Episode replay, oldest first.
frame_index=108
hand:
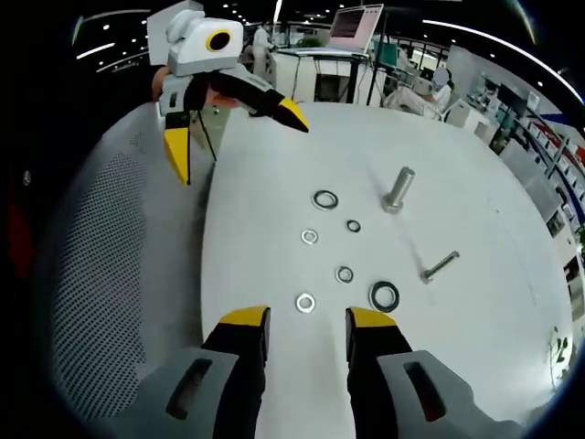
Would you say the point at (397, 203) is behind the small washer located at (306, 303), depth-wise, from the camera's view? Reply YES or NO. YES
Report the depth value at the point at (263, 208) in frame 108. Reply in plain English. The point at (263, 208) in frame 108 sits 24.3 cm from the camera.
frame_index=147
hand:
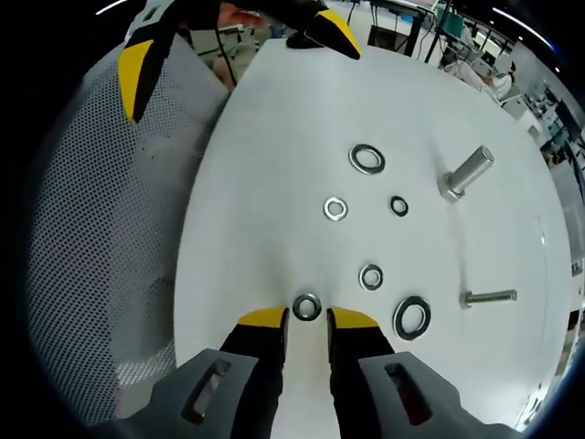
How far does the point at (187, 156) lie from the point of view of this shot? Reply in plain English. Measured from the camera, the point at (187, 156) is 17.4 cm away.
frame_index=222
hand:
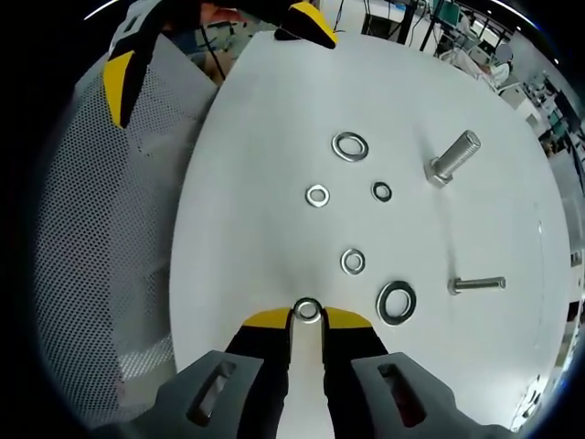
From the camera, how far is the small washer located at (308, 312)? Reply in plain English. The distance from the camera to the small washer located at (308, 312) is 12.6 cm.
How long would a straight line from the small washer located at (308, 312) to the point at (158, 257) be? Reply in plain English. The point at (158, 257) lies at a distance from the small washer located at (308, 312) of about 15.6 cm.
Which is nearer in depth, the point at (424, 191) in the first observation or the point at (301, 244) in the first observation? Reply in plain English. The point at (424, 191) in the first observation and the point at (301, 244) in the first observation differ in depth, and the closer of them is the point at (301, 244) in the first observation.
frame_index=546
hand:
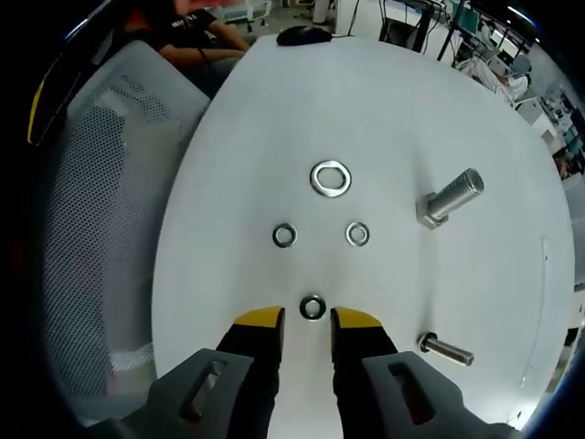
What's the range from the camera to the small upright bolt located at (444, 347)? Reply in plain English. The small upright bolt located at (444, 347) lies at roughly 8.5 cm from the camera.
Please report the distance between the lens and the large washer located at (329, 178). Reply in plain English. The large washer located at (329, 178) has a depth from the camera of 15.9 cm.
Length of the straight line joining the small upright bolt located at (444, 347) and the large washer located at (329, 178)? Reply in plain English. The Euclidean distance from the small upright bolt located at (444, 347) to the large washer located at (329, 178) measures 16.3 cm.
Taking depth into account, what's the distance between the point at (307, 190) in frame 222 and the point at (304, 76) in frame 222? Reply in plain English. Taking depth into account, the point at (307, 190) in frame 222 and the point at (304, 76) in frame 222 are 17.8 cm apart.
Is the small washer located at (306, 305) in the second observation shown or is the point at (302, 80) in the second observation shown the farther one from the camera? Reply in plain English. Seen from the camera, of the small washer located at (306, 305) in the second observation shown and the point at (302, 80) in the second observation shown the further one is the point at (302, 80) in the second observation shown.
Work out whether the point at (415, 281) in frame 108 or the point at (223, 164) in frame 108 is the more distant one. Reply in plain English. Measured from the camera, the farther of the point at (415, 281) in frame 108 and the point at (223, 164) in frame 108 is the point at (223, 164) in frame 108.
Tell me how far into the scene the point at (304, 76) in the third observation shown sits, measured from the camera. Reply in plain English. The distance between the camera and the point at (304, 76) in the third observation shown comes out to 20.4 cm.
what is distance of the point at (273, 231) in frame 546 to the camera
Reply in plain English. From the lens, the point at (273, 231) in frame 546 is about 14.8 cm away.
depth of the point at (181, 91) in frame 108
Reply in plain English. The distance from the camera to the point at (181, 91) in frame 108 is 11.9 cm.
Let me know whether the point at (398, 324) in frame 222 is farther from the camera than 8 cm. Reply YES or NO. YES
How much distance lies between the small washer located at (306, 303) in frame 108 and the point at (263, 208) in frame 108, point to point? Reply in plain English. The small washer located at (306, 303) in frame 108 and the point at (263, 208) in frame 108 sit about 12.9 cm from each other.
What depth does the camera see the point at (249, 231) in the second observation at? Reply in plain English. The camera depth at the point at (249, 231) in the second observation is 14.2 cm.
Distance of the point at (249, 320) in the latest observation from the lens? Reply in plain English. Looking through the camera, the point at (249, 320) in the latest observation is about 8.4 cm away.
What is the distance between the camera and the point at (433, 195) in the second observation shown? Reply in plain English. In camera coordinates, the point at (433, 195) in the second observation shown has a depth of 15.3 cm.
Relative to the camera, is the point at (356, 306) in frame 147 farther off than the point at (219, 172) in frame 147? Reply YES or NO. NO
